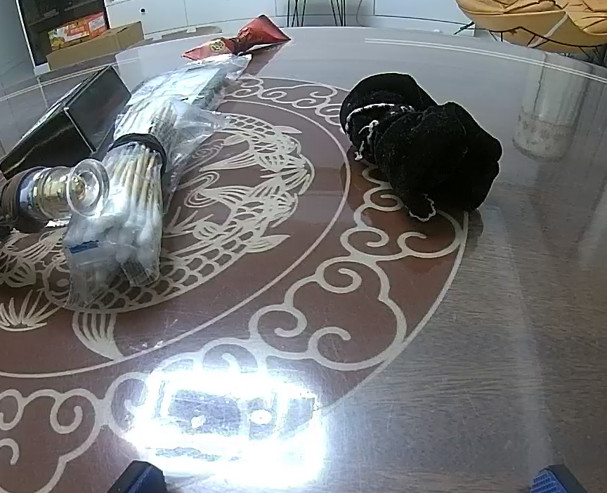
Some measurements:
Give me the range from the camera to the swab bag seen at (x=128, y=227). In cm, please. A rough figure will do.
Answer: 16 cm.
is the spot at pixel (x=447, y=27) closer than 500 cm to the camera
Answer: Yes.
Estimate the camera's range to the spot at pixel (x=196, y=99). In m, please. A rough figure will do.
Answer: 0.28 m from the camera.
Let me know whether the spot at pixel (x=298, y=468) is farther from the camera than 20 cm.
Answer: No.
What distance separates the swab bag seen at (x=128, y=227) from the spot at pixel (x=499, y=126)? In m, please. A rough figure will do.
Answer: My estimate is 0.24 m.
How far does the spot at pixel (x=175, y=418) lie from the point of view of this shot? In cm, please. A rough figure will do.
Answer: The camera is 12 cm from the spot at pixel (x=175, y=418).
